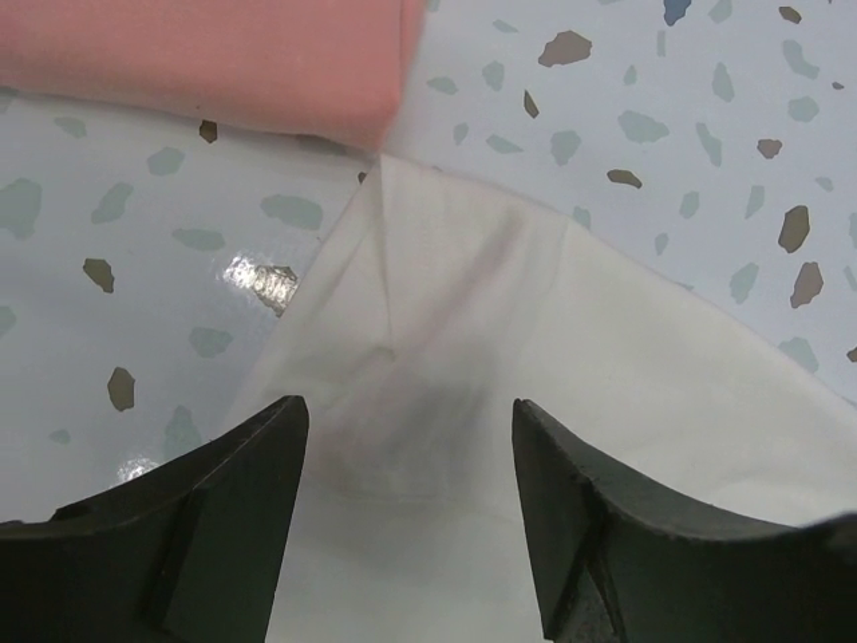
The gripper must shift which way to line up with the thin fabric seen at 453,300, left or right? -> I'd say right.
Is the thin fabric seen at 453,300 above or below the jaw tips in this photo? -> In the photo, the thin fabric seen at 453,300 is above the jaw tips.
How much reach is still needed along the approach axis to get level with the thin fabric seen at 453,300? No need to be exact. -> The thin fabric seen at 453,300: 49 millimeters.
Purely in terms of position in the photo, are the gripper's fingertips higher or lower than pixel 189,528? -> In the photo, the gripper's fingertips appear higher than pixel 189,528.
